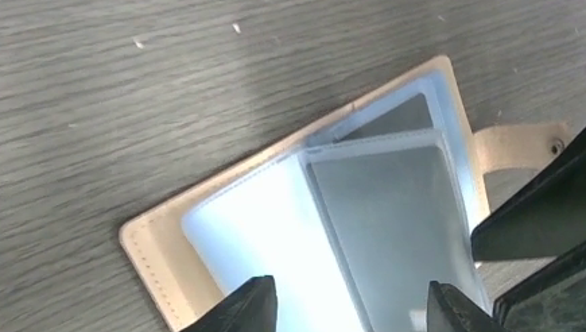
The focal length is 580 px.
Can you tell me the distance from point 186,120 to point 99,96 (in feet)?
0.09

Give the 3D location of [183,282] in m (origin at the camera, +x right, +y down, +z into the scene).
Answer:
(-0.037, 0.040, 0.204)

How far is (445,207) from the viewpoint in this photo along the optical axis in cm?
19.0

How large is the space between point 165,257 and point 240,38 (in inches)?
3.12

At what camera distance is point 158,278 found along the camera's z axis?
0.652 feet

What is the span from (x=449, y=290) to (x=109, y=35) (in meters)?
0.13

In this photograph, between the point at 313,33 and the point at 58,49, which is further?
the point at 313,33

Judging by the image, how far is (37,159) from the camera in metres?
0.18

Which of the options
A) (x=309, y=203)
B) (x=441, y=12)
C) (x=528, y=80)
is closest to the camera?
(x=309, y=203)

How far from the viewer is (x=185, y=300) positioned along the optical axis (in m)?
0.20

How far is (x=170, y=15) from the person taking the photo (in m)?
0.20

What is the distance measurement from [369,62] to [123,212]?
113 mm

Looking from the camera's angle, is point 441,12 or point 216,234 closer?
point 216,234

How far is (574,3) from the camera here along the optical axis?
0.31m

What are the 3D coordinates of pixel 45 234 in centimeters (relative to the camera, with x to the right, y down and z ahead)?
(-7.3, 2.1, 18.2)

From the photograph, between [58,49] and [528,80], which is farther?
[528,80]

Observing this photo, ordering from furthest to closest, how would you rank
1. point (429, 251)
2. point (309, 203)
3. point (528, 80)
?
point (528, 80) > point (309, 203) > point (429, 251)

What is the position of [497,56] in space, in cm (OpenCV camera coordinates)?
(10.0, -5.3, 27.9)

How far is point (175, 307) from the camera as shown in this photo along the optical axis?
0.662ft

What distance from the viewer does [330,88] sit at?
0.757 ft

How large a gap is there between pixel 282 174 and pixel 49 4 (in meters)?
0.09

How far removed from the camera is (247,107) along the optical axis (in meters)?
0.21

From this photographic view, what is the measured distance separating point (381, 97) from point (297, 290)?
0.09 m
